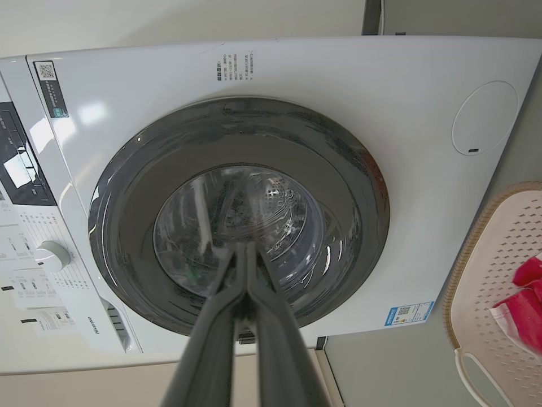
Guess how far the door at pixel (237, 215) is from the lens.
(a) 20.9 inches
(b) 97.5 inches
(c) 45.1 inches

a

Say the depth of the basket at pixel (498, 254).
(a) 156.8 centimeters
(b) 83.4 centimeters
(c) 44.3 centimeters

c

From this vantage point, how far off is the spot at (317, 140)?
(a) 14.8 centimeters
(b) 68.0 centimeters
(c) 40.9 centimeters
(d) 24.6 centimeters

c

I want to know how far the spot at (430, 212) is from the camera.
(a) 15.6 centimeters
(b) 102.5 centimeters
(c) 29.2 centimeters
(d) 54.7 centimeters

d

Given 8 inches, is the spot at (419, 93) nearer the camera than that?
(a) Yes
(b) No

b

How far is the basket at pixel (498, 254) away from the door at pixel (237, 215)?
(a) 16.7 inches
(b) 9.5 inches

a

